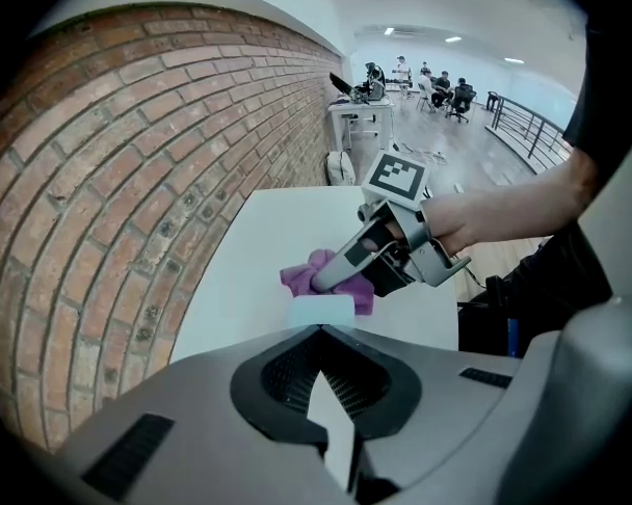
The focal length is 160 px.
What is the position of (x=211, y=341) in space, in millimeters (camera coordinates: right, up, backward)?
(-241, -206, -297)

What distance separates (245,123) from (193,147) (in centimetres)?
25.8

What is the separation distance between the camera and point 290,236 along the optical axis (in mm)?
412

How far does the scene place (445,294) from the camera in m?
0.26

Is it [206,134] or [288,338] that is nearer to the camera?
[288,338]

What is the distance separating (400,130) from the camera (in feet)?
8.32

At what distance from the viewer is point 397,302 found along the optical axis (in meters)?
0.28

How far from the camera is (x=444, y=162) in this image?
6.106ft

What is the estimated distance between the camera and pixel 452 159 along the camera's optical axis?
1.89 m

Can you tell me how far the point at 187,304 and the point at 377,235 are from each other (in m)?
0.48

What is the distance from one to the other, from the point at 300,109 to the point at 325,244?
3.467 feet

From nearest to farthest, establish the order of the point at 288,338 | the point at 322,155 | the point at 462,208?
the point at 288,338, the point at 462,208, the point at 322,155

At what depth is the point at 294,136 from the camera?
2.687 feet

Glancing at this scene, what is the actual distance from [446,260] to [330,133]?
6.325 feet

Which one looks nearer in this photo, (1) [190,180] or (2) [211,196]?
(1) [190,180]

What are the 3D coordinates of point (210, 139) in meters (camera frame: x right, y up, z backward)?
(-0.307, 0.327, -0.347)

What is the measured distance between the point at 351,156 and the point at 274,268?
2.43m

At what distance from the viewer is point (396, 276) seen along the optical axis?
19.5 centimetres

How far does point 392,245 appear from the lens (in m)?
0.16

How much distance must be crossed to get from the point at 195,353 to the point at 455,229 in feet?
1.76

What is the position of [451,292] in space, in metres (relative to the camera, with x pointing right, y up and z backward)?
(0.278, -0.083, -0.259)

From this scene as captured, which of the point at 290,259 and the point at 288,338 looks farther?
the point at 290,259

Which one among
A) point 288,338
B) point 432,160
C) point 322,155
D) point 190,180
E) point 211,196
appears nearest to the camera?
point 288,338
